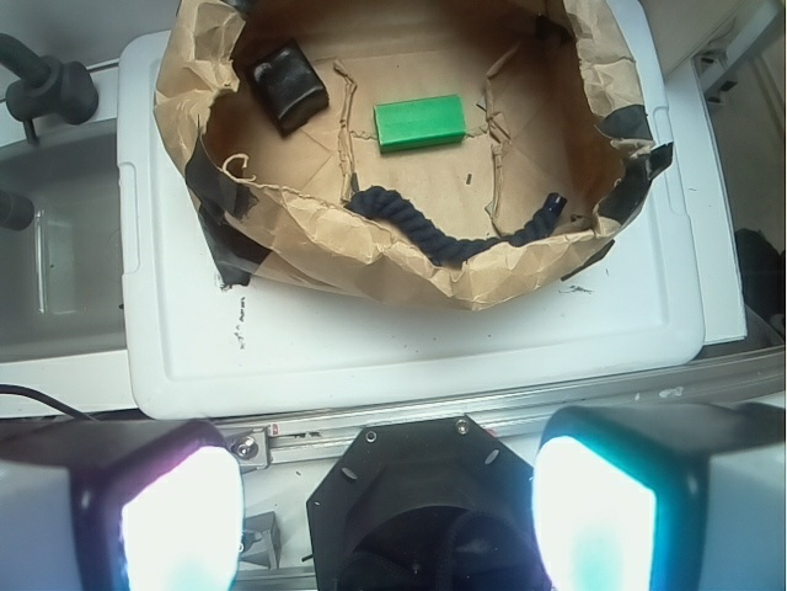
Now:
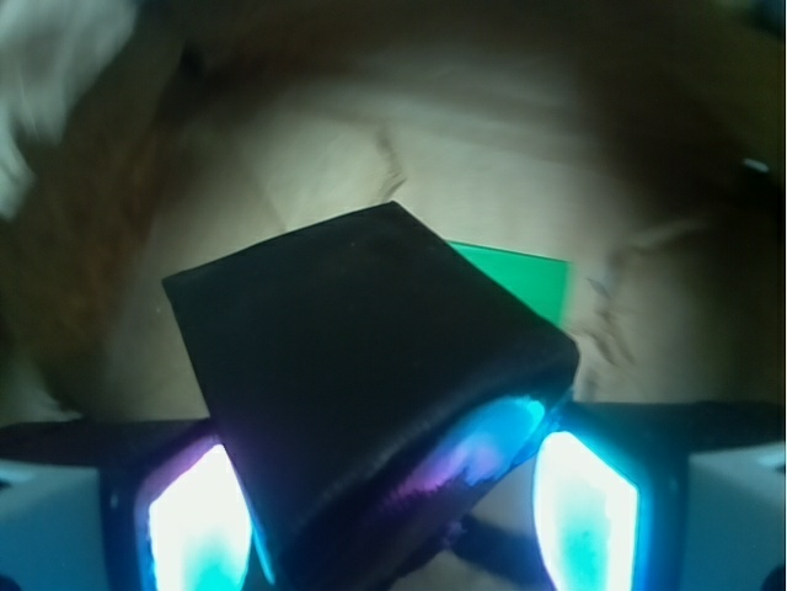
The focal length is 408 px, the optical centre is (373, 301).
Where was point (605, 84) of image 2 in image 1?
out of view
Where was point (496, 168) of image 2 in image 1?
[405, 63]
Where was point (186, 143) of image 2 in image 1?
[235, 104]
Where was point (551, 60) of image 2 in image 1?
out of view
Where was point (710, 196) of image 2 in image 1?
[523, 38]
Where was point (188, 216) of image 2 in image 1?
[251, 141]
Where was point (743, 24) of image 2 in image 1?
out of view
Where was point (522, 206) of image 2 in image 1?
[425, 78]
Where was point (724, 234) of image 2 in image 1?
[537, 55]
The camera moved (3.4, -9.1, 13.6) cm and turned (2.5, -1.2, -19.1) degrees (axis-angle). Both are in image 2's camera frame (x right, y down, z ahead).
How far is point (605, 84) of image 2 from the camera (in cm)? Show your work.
Same point in image 1: out of view, so can't triangulate
Estimated depth ≈ 14.6 cm
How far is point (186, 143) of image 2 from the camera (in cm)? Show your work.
Same point in image 1: (235, 104)
Lens distortion: small
Corrected for the turn = (235, 104) rotated by (-2.5, 1.2, 19.1) degrees = (314, 94)
Shift in x = 314 - 186 = 128 px
Pixels from centre = 314 - 373 = -59 px
Depth = (focal length × move right - pixels from centre × move ahead) / shift = (408 × 3.4 - (-59) × 13.6) / 128 = (1387.2 - (-802.4)) / 128 = 2189.6 / 128 = 17.1 cm
